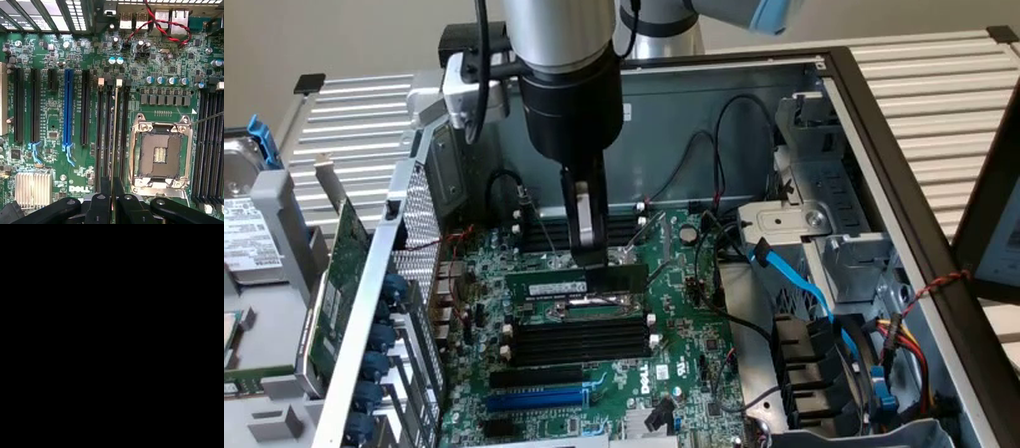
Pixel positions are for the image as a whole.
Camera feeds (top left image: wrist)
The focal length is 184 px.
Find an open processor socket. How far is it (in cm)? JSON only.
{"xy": [161, 156], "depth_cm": 23.0}
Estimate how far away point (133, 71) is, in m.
0.222
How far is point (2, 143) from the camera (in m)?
0.232
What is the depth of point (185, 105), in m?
0.224
